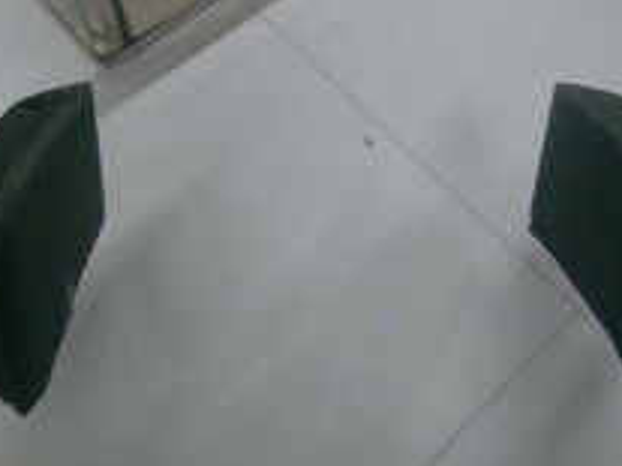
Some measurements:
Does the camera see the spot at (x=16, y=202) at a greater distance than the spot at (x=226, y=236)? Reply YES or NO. NO
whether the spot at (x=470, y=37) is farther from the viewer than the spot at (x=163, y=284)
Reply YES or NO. YES
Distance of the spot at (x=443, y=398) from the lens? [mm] It's about 106mm away.
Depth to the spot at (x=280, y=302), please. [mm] 110mm or so.
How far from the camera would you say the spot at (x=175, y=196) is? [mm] 116mm, roughly.
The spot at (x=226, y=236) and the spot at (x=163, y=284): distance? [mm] It comes to 14mm.
